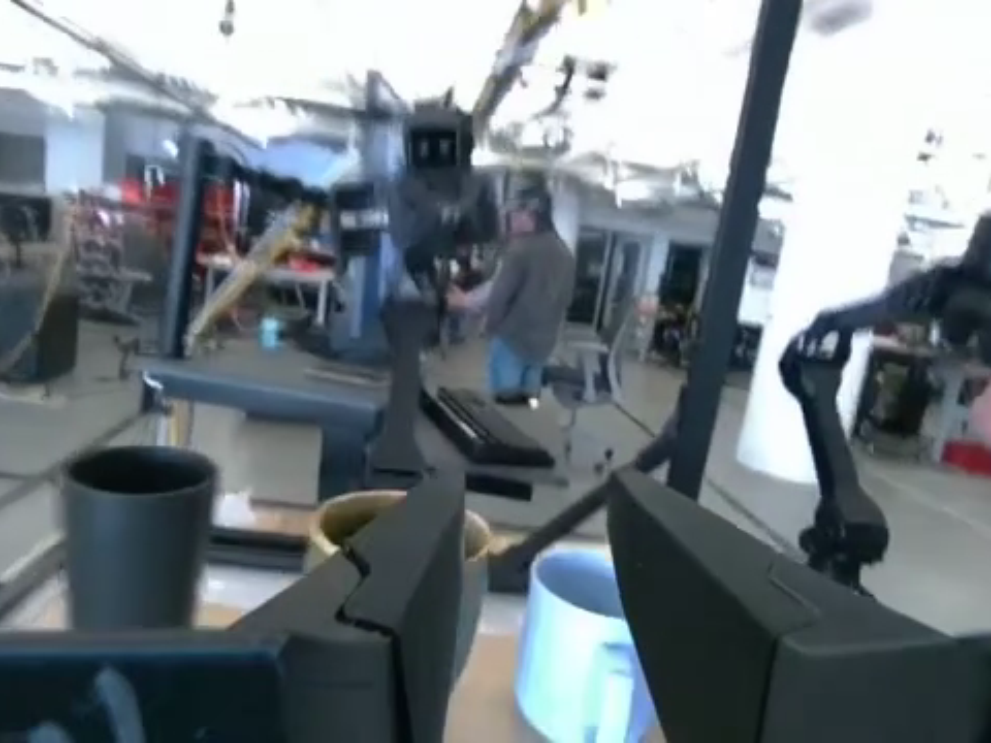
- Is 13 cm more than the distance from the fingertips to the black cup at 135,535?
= No
